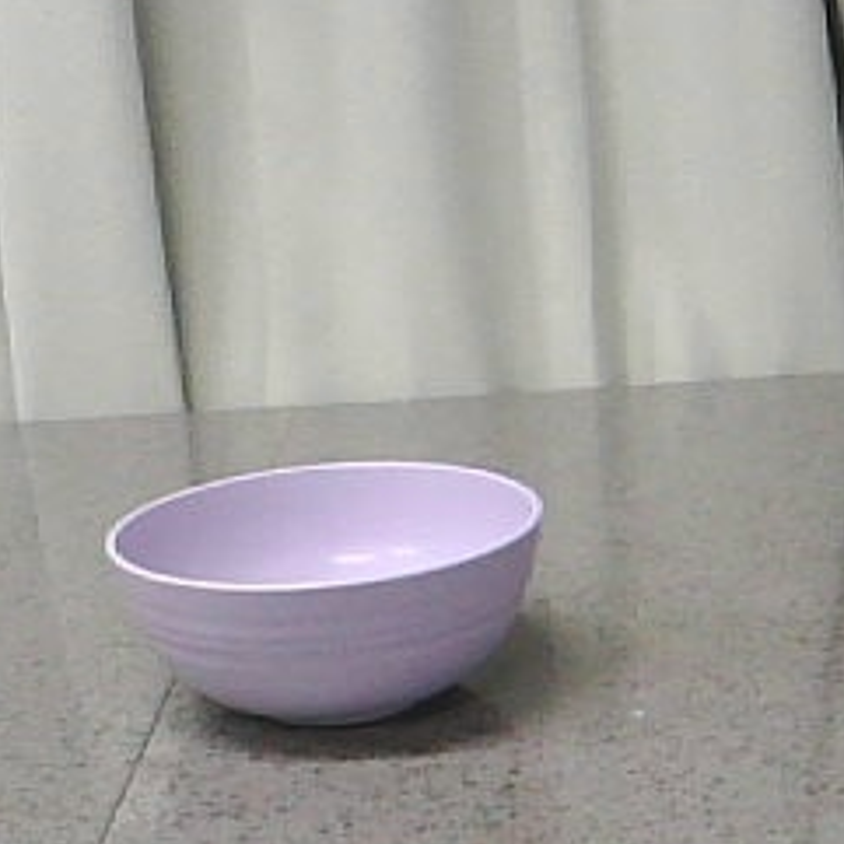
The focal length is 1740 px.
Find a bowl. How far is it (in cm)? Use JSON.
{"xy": [320, 593], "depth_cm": 47.7}
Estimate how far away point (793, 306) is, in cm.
97.3
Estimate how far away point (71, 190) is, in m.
0.945
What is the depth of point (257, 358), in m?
0.990
